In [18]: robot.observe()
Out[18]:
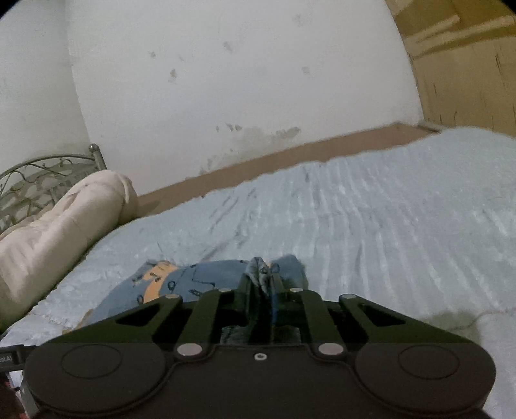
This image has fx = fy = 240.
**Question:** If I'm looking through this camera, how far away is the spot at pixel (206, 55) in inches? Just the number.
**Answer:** 46.4

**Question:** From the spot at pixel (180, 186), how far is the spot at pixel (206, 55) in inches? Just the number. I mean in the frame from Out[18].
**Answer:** 33.1

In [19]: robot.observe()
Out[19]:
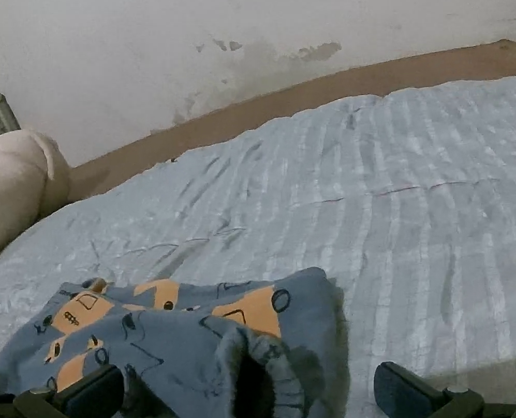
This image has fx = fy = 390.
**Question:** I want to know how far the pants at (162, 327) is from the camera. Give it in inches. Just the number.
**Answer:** 6.2

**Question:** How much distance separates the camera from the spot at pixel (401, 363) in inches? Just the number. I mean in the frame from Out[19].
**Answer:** 5.3

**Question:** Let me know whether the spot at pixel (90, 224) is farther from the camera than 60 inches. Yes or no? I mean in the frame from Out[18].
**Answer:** no

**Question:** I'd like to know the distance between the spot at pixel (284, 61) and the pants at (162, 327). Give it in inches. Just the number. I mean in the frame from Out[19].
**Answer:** 50.6

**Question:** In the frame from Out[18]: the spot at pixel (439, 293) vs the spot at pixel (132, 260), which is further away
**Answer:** spot at pixel (132, 260)

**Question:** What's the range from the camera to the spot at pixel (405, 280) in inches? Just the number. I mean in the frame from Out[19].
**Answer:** 7.0

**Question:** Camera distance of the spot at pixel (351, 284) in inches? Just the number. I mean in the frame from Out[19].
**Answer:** 7.5

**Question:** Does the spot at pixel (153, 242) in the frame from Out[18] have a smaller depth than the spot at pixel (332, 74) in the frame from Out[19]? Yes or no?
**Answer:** yes

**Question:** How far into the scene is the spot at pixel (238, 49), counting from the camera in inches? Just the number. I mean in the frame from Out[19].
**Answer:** 51.9

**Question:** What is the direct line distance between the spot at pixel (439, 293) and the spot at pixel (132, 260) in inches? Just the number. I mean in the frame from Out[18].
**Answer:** 19.6

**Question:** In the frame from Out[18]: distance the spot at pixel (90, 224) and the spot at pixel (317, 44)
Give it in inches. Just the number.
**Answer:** 54.2

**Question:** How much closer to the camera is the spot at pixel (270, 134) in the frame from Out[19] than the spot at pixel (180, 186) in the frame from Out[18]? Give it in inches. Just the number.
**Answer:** 35.4

